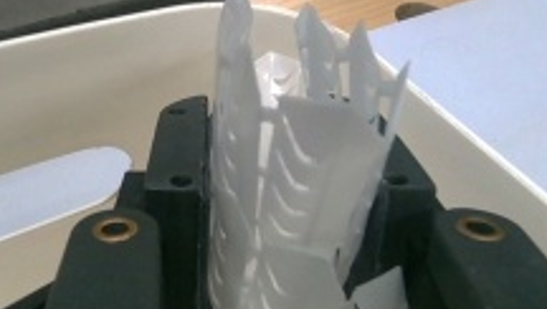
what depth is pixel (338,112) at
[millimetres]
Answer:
79 mm
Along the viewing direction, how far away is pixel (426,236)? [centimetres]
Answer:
8.1 cm
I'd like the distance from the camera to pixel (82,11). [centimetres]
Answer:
133.3 cm
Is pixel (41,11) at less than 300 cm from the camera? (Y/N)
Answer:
Y
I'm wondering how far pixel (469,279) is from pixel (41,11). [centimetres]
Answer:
143.0 cm
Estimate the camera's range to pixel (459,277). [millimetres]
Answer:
69 mm
